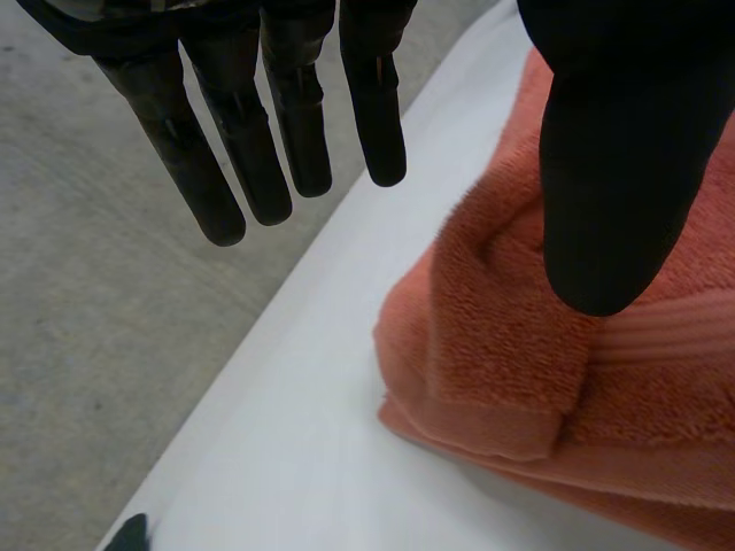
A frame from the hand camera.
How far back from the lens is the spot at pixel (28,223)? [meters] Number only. 0.522
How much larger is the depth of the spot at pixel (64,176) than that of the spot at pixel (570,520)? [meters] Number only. 0.396
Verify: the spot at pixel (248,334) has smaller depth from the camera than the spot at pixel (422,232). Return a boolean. false
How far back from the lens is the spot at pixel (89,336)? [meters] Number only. 0.547
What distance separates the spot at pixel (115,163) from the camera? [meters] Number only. 0.567
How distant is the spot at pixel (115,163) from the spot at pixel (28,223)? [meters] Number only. 0.121
